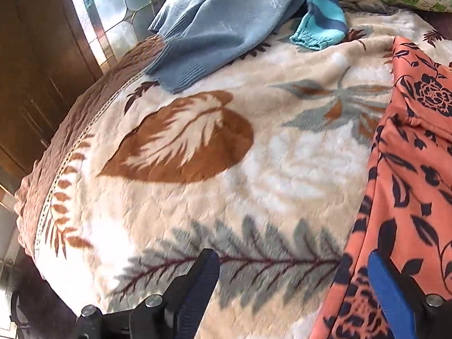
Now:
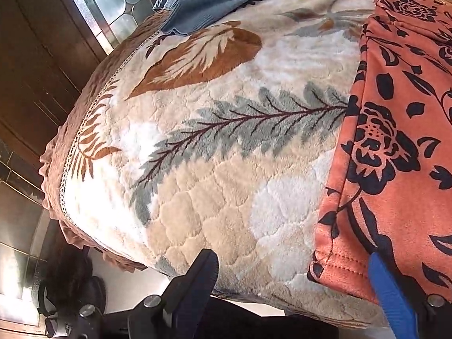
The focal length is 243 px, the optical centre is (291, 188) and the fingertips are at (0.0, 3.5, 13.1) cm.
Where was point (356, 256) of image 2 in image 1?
out of view
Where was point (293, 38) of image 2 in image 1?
[292, 135]
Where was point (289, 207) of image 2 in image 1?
out of view
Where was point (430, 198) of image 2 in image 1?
out of view
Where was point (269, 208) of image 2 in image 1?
out of view
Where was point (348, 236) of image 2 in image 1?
out of view
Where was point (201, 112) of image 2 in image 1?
[176, 235]
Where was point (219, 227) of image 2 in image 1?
out of view
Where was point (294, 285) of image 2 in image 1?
out of view
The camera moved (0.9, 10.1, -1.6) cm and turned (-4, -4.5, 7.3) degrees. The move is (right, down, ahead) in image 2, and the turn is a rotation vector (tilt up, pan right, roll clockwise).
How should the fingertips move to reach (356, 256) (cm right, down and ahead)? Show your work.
Same point in image 1: out of view, so can't triangulate
Depth by eye ≈ 13.1 cm
Right of the camera ≈ 3.7 cm
Down from the camera ≈ 3.9 cm
Offset = (right, down, depth) - fingertips = (3.7, 3.9, 13.1) - (0.0, 3.5, 13.1) = (3.7, 0.4, 0.0) cm
Between the fingers? maybe
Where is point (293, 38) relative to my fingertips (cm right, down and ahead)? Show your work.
Same point in image 1: (292, 135)
Lens distortion: too large to triangulate
Depth by eye ≈ 23.6 cm
Right of the camera ≈ 0.2 cm
Down from the camera ≈ -16.8 cm
Offset = (right, down, depth) - fingertips = (0.2, -16.8, 23.6) - (0.0, 3.5, 13.1) = (0.2, -20.3, 10.5) cm
Between the fingers? no
